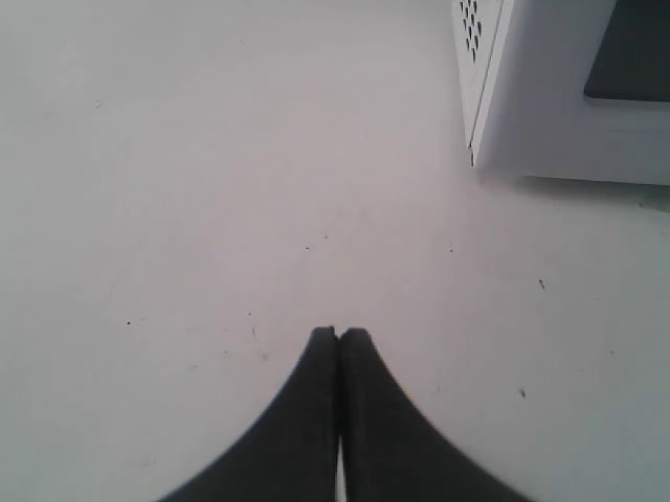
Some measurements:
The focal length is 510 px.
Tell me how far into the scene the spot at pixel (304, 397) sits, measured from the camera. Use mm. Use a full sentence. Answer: The spot at pixel (304, 397) appears at a camera distance of 85 millimetres.
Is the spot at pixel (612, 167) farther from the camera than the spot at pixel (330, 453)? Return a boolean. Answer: True
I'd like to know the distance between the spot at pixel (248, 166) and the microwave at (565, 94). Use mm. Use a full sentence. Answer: The spot at pixel (248, 166) and the microwave at (565, 94) sit about 222 millimetres from each other.
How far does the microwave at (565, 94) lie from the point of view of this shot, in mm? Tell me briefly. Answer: The depth at the microwave at (565, 94) is 308 millimetres.
